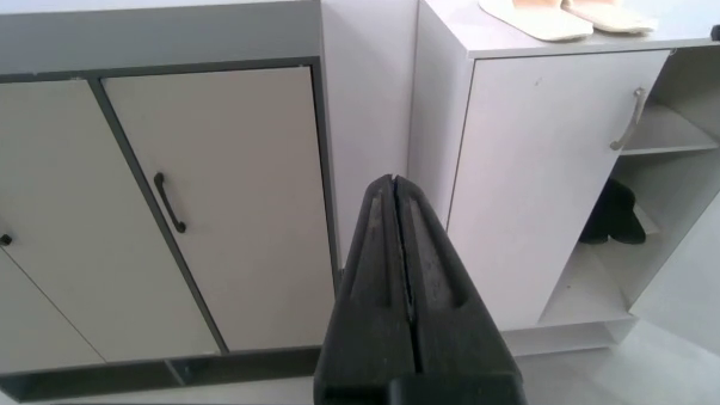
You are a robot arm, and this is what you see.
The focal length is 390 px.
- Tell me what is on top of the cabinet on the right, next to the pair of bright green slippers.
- The slippers there are cream, not green; nothing else is clear.
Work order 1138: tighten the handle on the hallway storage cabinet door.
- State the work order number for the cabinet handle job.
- Work order 1138
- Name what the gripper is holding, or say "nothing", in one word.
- Nothing
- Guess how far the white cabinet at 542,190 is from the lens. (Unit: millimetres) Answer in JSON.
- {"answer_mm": 650}
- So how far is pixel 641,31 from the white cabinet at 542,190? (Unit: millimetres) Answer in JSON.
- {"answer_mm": 258}
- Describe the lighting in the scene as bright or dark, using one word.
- Bright
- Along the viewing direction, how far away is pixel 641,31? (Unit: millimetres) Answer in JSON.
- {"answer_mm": 526}
